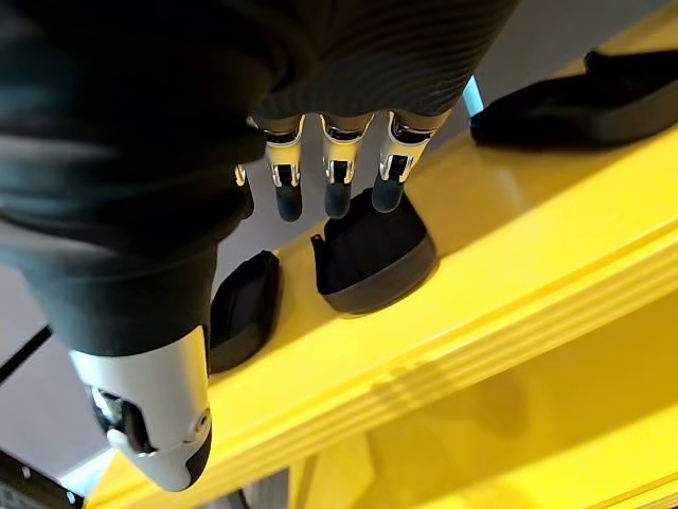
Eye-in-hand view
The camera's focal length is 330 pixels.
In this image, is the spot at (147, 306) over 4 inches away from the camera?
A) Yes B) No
B)
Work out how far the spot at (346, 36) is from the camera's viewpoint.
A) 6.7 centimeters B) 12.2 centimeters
A)
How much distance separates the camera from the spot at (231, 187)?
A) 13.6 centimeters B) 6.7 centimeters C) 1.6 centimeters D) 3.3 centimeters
B)
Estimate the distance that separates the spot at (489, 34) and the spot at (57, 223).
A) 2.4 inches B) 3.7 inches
B)
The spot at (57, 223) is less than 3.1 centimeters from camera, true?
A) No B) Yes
A)
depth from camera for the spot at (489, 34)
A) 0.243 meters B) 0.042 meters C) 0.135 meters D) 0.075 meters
D)
